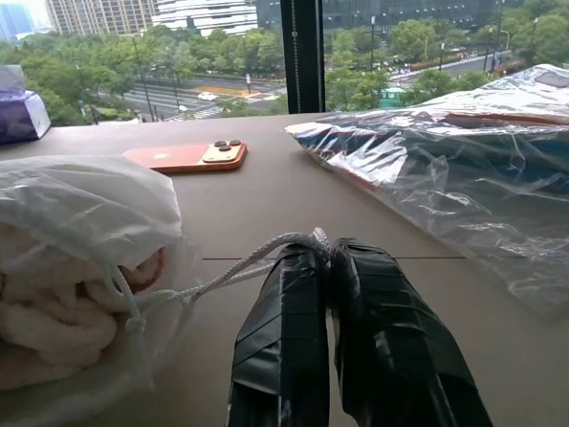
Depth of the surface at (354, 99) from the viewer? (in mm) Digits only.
1033

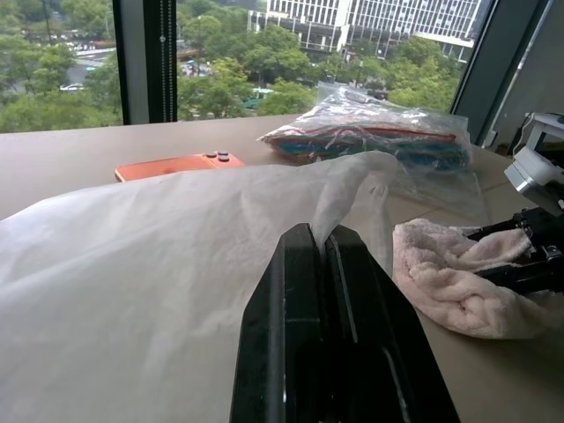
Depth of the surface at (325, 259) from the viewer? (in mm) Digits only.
79

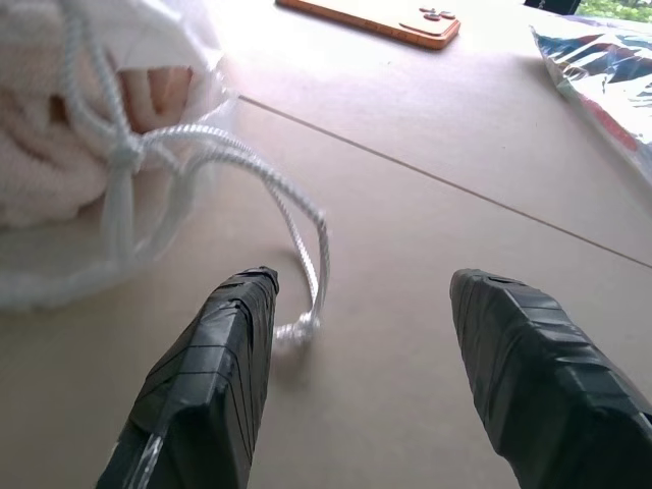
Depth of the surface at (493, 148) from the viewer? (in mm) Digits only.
269

